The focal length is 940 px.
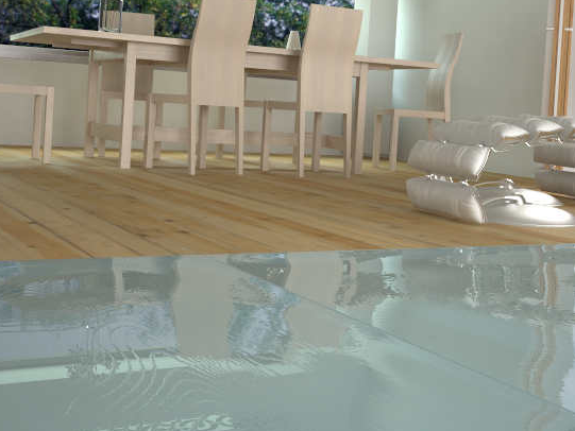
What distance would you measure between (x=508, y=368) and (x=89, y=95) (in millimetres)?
5069

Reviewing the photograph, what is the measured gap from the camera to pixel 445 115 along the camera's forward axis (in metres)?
6.63

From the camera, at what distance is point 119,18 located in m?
5.74

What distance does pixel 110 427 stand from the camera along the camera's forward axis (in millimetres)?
1212

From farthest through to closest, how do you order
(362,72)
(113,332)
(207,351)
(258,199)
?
(362,72) → (258,199) → (113,332) → (207,351)

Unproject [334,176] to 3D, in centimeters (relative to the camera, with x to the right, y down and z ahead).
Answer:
(28, -24, 572)

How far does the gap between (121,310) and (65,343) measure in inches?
10.3

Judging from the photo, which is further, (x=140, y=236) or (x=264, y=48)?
(x=264, y=48)

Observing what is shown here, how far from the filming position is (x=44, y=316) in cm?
178

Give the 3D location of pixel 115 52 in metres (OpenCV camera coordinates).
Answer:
(-1.02, -0.97, 5.64)

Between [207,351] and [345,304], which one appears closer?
[207,351]

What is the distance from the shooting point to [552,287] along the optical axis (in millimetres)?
2312

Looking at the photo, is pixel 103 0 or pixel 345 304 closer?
pixel 345 304

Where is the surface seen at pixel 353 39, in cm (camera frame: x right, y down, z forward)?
(39, -106, 559)

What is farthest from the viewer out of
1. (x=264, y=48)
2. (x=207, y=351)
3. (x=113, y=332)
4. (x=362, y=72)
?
(x=362, y=72)

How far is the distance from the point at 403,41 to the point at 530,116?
4422 mm

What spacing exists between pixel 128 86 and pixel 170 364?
4.08 metres

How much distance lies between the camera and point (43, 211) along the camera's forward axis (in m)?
3.30

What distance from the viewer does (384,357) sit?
1.59 m

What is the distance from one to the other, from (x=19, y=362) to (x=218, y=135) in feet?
15.5

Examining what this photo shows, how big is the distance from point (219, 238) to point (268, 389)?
1.51 m

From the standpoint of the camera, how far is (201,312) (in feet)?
6.12

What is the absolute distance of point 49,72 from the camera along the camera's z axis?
721 cm
